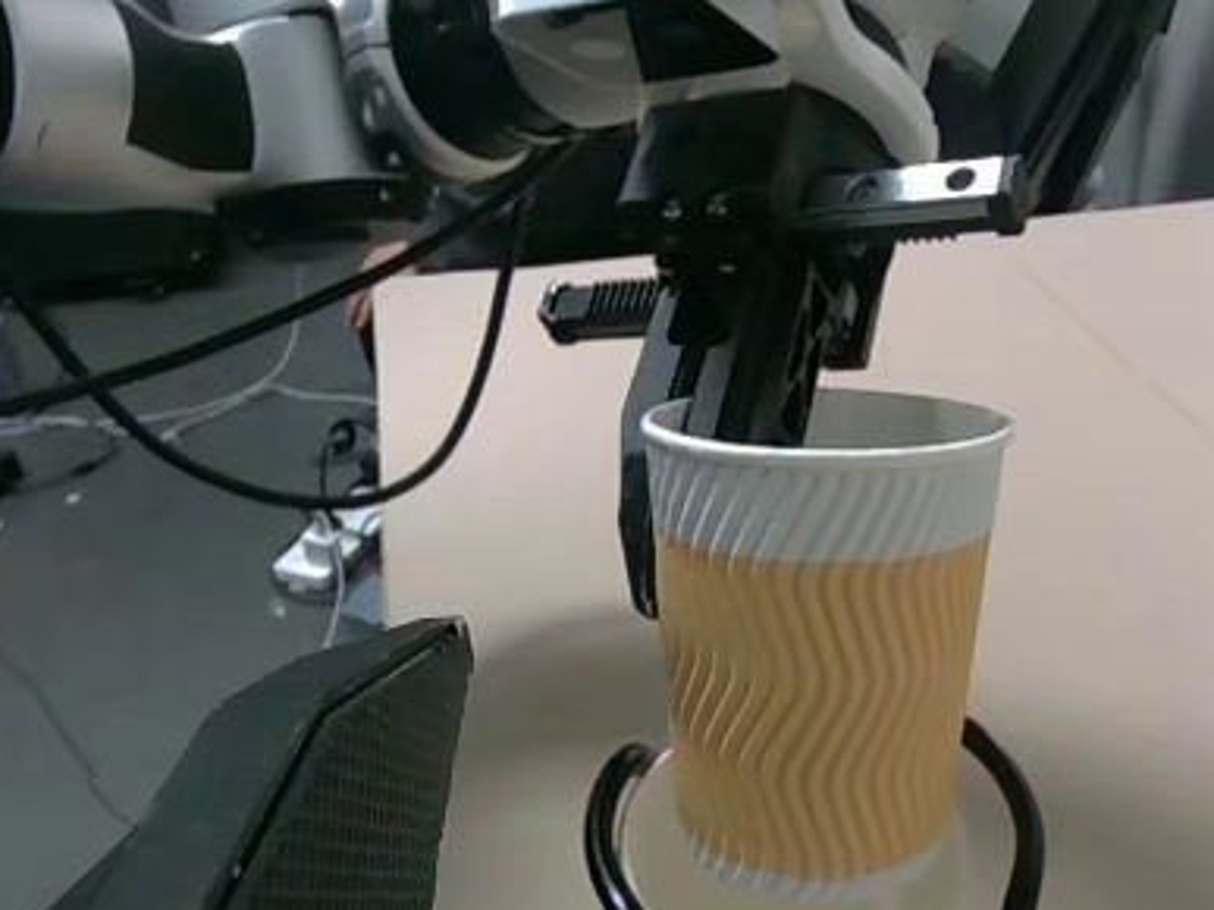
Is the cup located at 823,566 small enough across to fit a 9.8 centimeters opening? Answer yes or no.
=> Yes.
